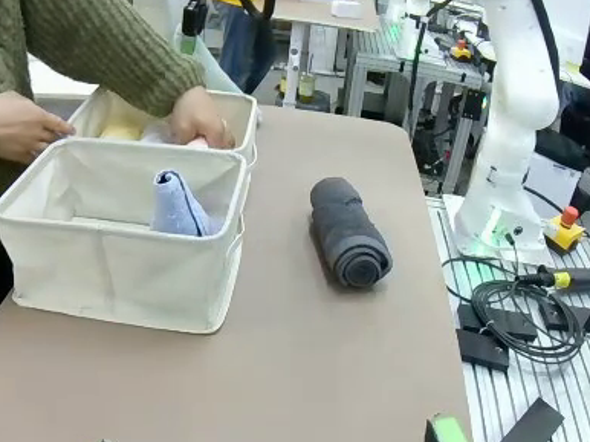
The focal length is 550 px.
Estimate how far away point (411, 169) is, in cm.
104.0
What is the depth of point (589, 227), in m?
2.440
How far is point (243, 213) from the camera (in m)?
0.875
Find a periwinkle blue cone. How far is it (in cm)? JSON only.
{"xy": [179, 204], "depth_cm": 58.8}
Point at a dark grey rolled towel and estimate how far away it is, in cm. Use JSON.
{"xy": [350, 231], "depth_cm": 72.1}
